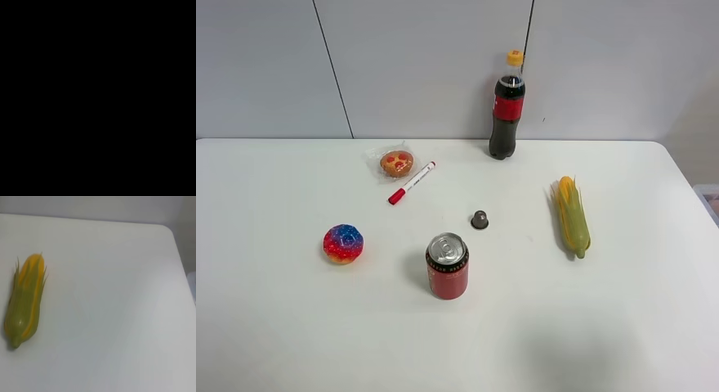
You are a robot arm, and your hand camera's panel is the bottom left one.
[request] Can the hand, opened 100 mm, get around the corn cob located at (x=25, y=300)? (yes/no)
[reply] yes
